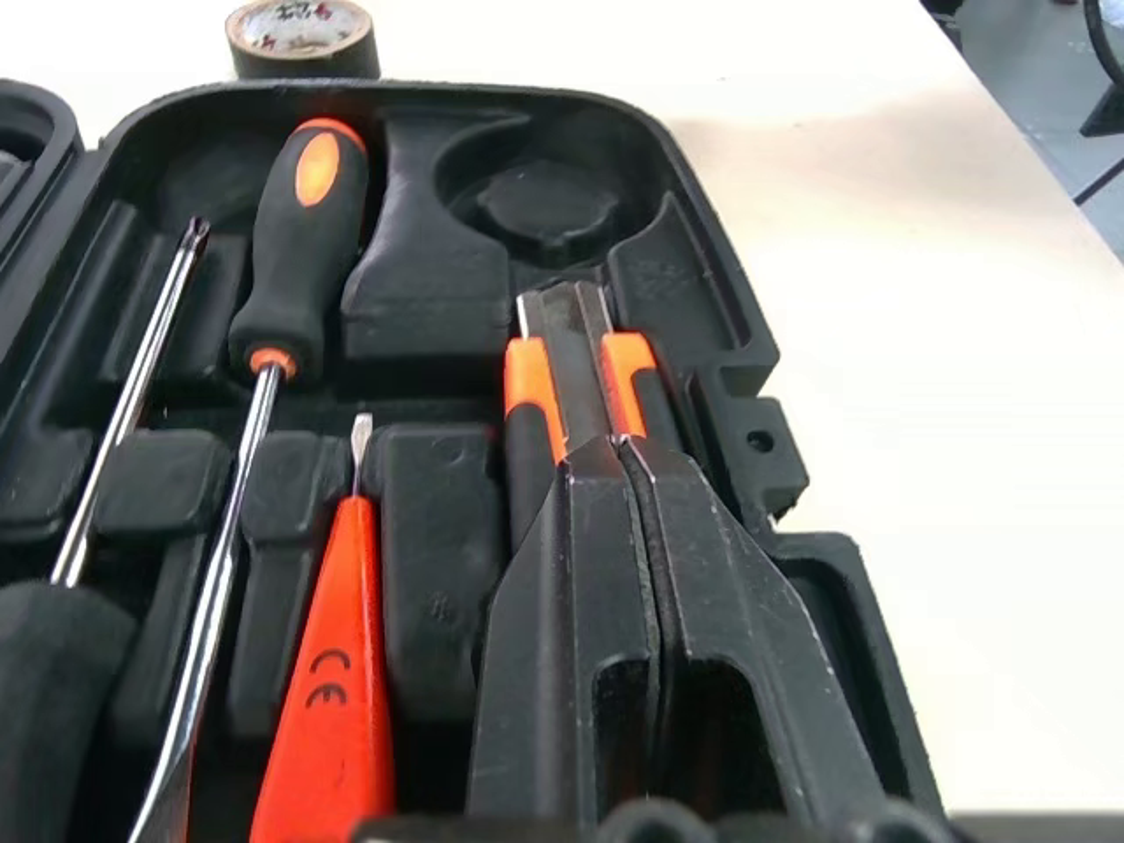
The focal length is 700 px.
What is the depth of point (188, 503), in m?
0.109
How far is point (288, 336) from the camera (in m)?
0.133
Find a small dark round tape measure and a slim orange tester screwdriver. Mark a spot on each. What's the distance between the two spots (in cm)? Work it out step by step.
Small dark round tape measure: pixel (304, 34), depth ~ 23.6 cm
Slim orange tester screwdriver: pixel (331, 701), depth ~ 9.1 cm
Gap in the image plane ~ 18.0 cm
Depth gap = 23.6 - 9.1 = 14.5 cm
Distance = sqrt(gap in the image plane**2 + depth gap**2) = sqrt(18.0**2 + 14.5**2) = 23.1 cm
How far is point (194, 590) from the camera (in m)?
0.103
